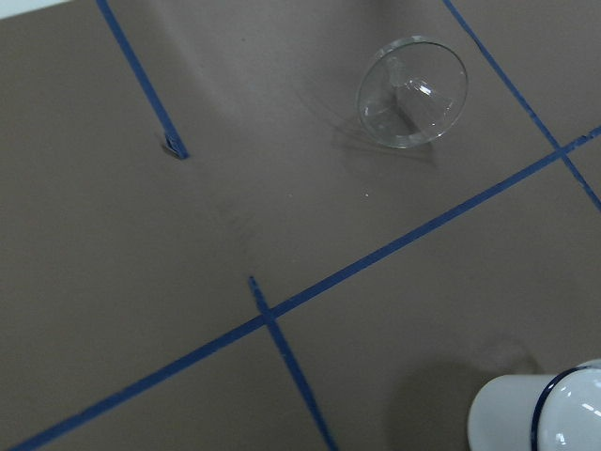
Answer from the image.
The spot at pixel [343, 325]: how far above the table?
Around 0.000 meters.
